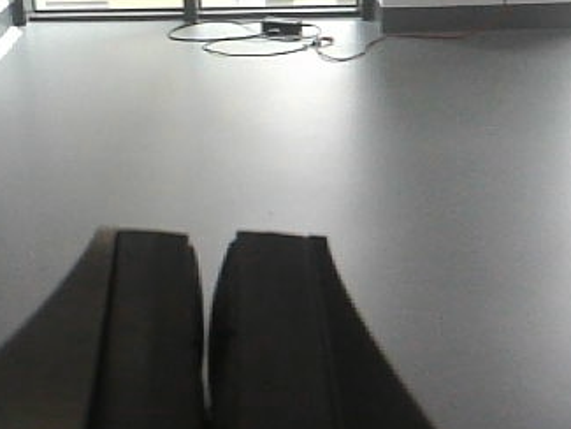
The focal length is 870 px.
Comparing the spot at (215, 6) with the spot at (508, 108), the object at greater depth is the spot at (215, 6).
Measured from the camera, the closer of the spot at (404, 69) and the spot at (482, 141) is the spot at (482, 141).
The spot at (231, 185) sits 2.3 meters from the camera.
